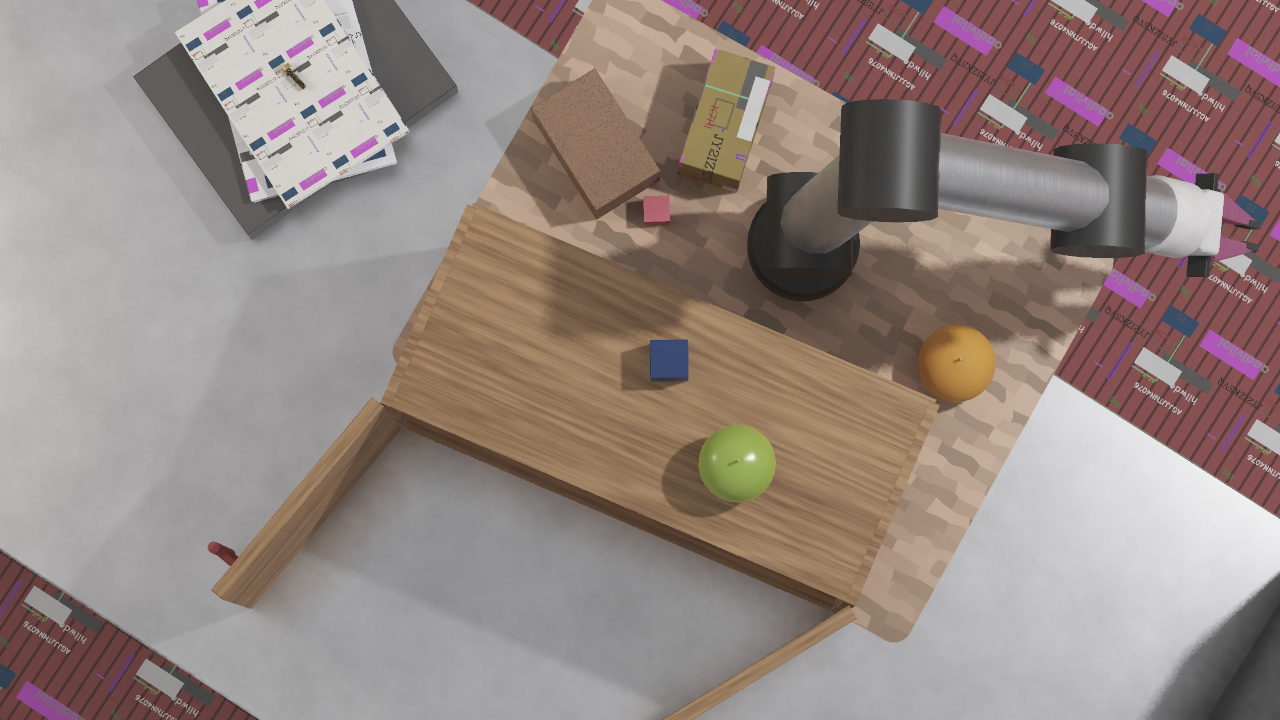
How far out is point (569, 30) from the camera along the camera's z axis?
4.181m

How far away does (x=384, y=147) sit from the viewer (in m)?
3.495

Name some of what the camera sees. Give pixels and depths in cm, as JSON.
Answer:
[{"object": "book", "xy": [277, 106], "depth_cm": 348.8}, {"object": "box", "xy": [595, 143], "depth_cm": 348.1}]

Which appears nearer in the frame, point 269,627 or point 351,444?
point 351,444

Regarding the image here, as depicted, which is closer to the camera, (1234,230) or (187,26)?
(187,26)

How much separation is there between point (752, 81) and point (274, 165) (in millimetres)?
471

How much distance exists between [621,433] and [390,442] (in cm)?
33.7

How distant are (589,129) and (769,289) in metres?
0.238

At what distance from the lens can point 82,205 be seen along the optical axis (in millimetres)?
3539

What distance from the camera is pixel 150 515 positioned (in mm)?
3508

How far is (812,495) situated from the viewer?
3.257 metres

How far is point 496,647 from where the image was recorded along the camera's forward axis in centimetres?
349.5

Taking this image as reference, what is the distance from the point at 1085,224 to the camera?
3149 mm

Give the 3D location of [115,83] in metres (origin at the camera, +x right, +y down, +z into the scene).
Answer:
(-0.519, -0.274, 3.552)

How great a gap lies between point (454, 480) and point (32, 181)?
51.2 centimetres

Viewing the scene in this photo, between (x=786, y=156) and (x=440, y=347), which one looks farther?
(x=786, y=156)

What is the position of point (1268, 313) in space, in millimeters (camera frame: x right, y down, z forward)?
(726, -54, 4149)

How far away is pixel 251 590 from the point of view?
338.5 centimetres
